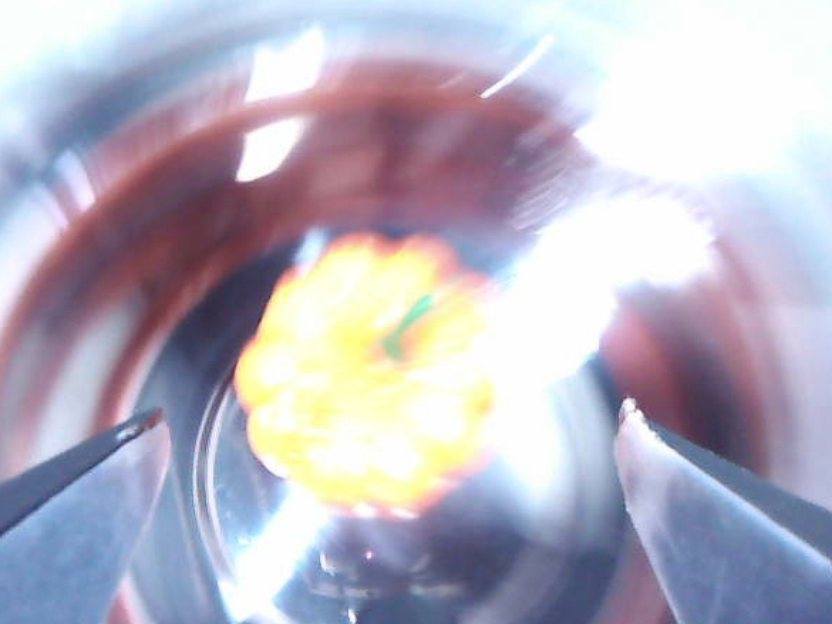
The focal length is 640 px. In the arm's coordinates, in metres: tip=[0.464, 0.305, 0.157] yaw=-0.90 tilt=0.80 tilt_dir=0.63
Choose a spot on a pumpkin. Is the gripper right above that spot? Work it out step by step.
Pumpkin: pixel (361, 375)
Spot straight below the gripper: (385, 460)
Gap right in the picture ~ -0.007 m
Gap up in the picture ~ 0.022 m
Picture right, in the arm's axes = (cos(yaw), sin(yaw)) = (cos(-0.90), sin(-0.90)) = (0.622, -0.783)
Picture up, in the arm's axes = (-sin(yaw), cos(yaw)) = (0.783, 0.622)
Move = gap right * picture right + gap up * picture up = -0.007 * (0.622, -0.783) + 0.022 * (0.783, 0.622) = (0.013, 0.019) m
New position = tip + move = (0.464, 0.305) + (0.013, 0.019) = (0.477, 0.324) m
Length of the move = sqrt(0.013**2 + 0.019**2) = 0.023 m
Lined up (within 0.02 m)? 0.023 >= 0.02, so no
